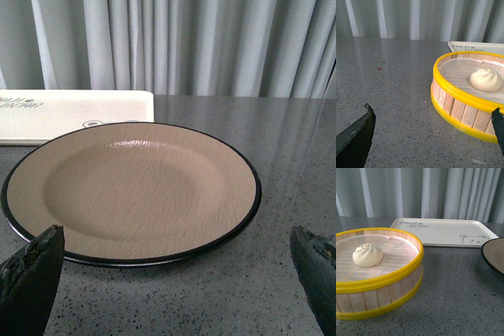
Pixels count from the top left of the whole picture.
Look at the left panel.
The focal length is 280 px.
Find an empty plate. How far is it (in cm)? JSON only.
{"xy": [231, 224], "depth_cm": 19.5}
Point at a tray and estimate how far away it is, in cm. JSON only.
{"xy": [37, 115], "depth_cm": 52.2}
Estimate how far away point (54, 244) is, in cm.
9.2
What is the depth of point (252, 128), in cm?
48.2
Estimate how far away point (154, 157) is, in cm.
32.4
